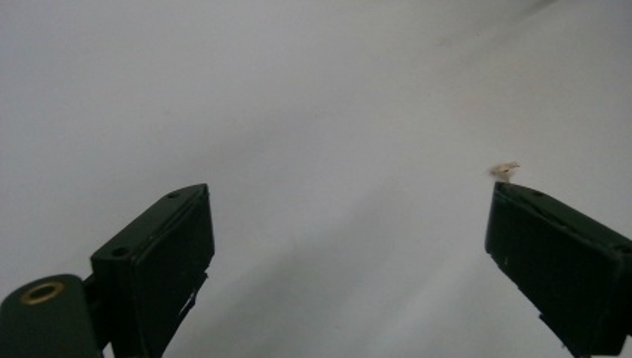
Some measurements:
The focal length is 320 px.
Is distance camera to pixel 385,316 smaller than 7 centimetres? No
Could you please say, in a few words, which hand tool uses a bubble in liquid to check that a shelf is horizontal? A spirit level
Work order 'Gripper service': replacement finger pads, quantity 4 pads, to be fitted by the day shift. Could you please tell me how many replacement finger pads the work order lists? The work order lists 4 pads.
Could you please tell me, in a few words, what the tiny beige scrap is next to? The tip of the right-hand jaw
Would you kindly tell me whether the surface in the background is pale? Yes, the surface in the background is pale.
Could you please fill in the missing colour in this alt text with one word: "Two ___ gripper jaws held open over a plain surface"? Black
